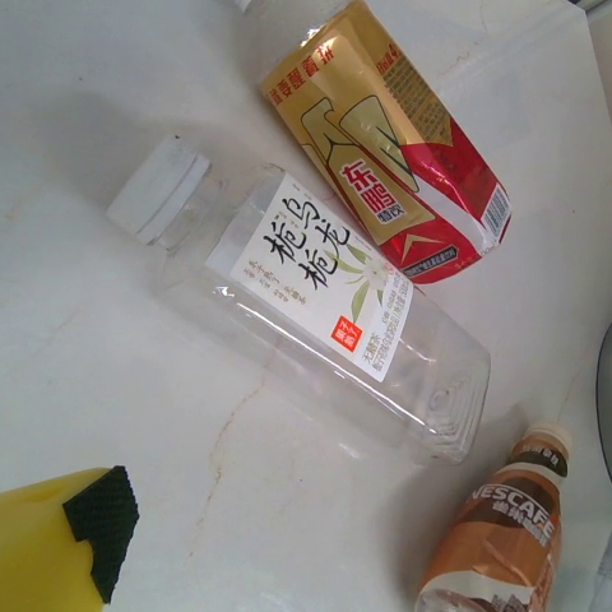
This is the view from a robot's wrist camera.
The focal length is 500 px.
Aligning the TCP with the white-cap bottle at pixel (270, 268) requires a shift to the left.
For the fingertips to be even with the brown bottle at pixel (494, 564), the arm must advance 9.5 centimeters.
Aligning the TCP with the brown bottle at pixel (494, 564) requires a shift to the right.
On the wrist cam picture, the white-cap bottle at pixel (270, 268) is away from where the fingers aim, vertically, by 0.3 centimeters up.
